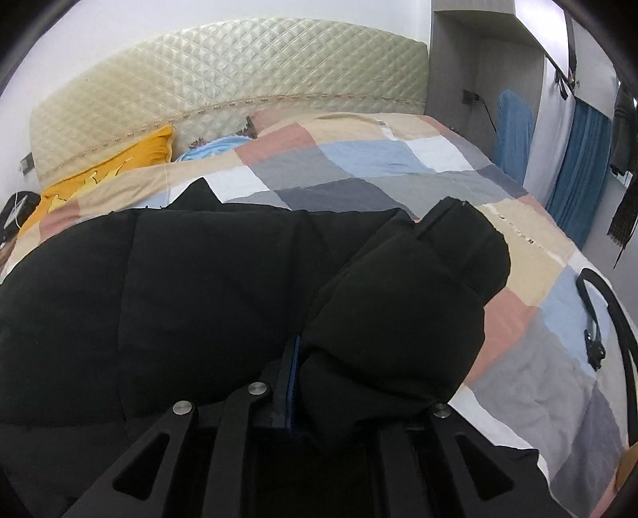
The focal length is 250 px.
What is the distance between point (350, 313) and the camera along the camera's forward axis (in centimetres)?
7.2

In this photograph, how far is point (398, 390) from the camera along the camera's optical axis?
0.063 m

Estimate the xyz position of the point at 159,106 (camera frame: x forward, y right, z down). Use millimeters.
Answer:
(545, -524, -577)

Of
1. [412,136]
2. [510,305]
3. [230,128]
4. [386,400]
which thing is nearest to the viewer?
[386,400]

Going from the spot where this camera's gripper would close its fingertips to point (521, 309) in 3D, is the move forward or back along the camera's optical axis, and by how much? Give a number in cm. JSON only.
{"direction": "forward", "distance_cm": 10.2}

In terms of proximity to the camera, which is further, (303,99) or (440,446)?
(303,99)

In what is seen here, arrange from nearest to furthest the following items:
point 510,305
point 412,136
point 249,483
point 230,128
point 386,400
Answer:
point 249,483 < point 386,400 < point 510,305 < point 412,136 < point 230,128

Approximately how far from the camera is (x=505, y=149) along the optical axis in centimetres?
60.5

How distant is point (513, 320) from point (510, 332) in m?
0.023

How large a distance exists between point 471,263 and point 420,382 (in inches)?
1.61

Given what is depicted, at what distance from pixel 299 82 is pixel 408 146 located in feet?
1.501

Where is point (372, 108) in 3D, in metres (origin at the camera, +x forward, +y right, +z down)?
(0.791, 0.225, -0.679)

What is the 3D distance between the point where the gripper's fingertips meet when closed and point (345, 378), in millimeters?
62

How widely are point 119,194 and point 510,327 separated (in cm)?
74.4

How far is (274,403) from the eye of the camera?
6.6cm

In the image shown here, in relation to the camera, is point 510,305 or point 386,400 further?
point 510,305

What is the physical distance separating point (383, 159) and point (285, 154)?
0.234m

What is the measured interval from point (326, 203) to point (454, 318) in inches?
13.60

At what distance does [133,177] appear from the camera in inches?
16.63

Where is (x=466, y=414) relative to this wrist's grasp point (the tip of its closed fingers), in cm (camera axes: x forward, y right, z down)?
(2.2, 12.5, 7.9)

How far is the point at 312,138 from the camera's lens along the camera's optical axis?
531 mm

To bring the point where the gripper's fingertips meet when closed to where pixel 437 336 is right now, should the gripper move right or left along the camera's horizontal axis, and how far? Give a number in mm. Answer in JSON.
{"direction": "right", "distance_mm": 35}

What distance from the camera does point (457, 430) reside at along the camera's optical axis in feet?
0.168

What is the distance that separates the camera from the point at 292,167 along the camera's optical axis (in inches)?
18.69

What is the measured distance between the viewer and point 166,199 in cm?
40.4

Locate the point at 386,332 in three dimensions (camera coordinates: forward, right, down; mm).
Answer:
(67, 20, 15)

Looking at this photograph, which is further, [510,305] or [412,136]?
[412,136]
